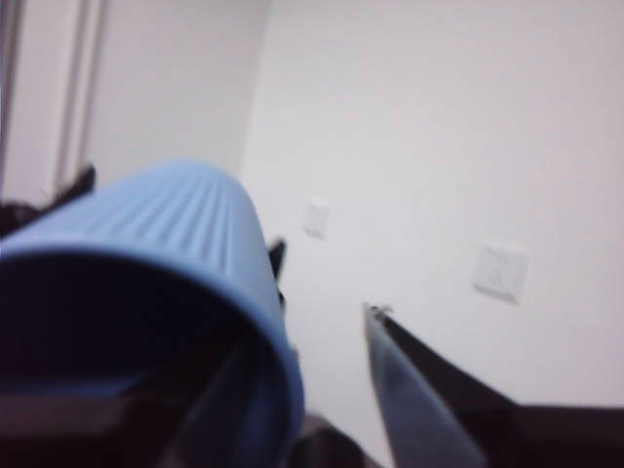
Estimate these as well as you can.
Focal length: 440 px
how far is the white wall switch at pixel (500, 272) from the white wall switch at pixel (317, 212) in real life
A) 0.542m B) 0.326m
A
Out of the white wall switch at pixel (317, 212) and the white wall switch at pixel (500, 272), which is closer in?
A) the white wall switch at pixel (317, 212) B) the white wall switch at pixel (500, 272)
B
